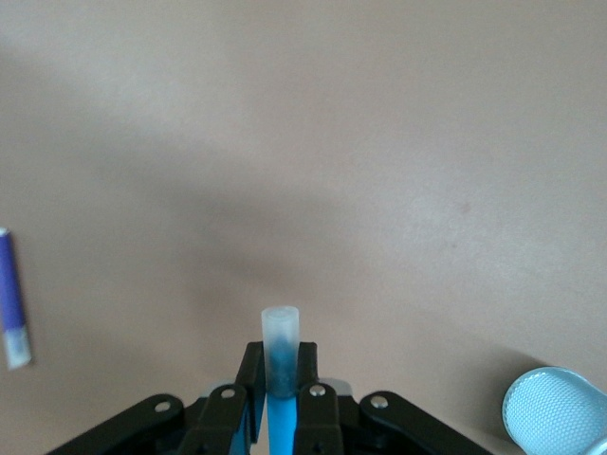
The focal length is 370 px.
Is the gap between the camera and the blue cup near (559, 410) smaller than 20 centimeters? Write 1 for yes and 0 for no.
0
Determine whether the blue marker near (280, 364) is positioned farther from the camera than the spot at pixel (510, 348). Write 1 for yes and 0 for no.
0
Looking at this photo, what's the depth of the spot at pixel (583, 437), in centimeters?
30.0 centimeters
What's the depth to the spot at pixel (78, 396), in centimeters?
35.5 centimeters
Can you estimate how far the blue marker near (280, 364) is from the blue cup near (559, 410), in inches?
11.3 inches
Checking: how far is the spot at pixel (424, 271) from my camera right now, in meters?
0.319 meters
